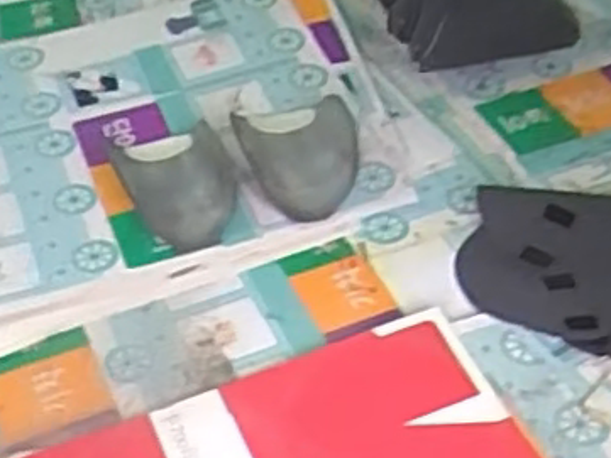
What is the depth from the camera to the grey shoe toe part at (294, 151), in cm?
95.4
